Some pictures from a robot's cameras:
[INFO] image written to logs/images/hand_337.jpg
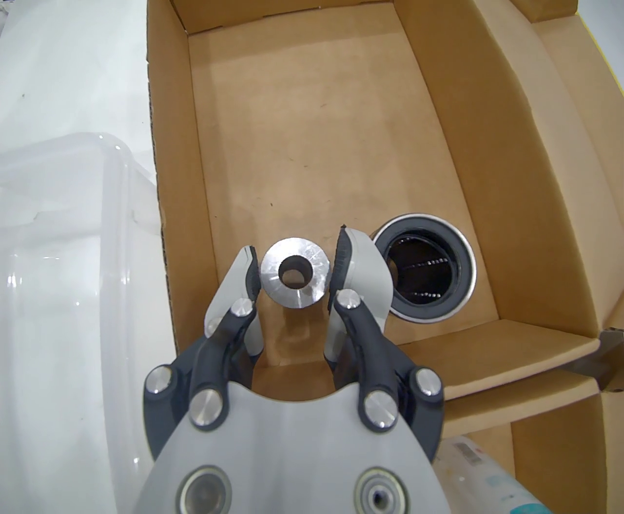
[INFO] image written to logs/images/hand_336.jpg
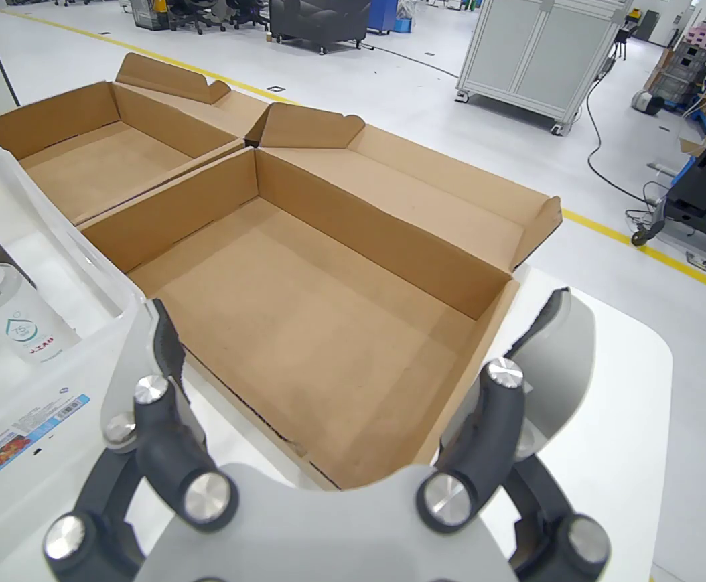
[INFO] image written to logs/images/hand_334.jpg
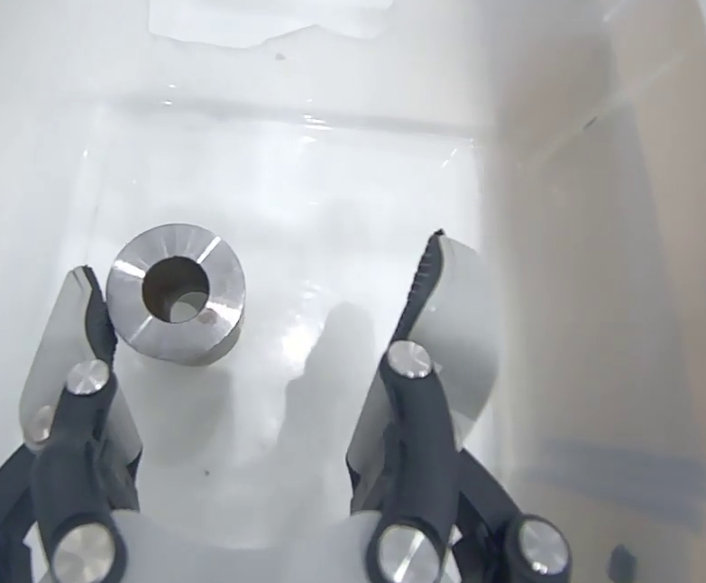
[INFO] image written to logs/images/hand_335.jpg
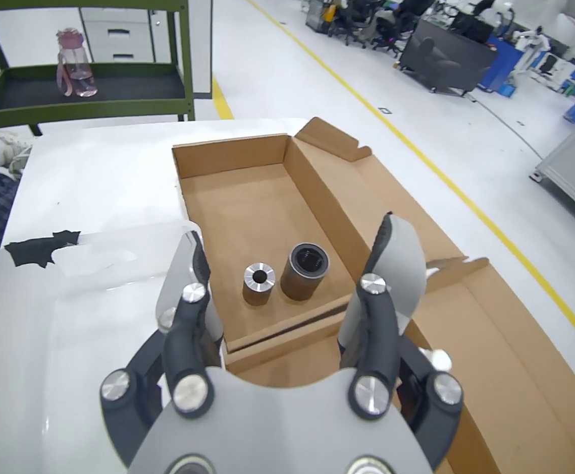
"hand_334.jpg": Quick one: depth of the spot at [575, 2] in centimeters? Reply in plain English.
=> Estimated at 13.2 centimetres.
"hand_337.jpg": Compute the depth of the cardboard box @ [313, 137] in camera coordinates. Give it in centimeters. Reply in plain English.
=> Roughly 19.1 centimetres from the viewpoint.
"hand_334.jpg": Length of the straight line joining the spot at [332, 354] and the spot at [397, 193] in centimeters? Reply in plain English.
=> Just about 7.3 centimetres.
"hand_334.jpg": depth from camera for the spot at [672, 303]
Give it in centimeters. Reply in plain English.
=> Roughly 11.6 centimetres from the viewpoint.
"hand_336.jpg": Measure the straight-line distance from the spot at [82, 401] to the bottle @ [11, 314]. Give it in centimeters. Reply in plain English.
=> Somewhere around 8.1 centimetres.
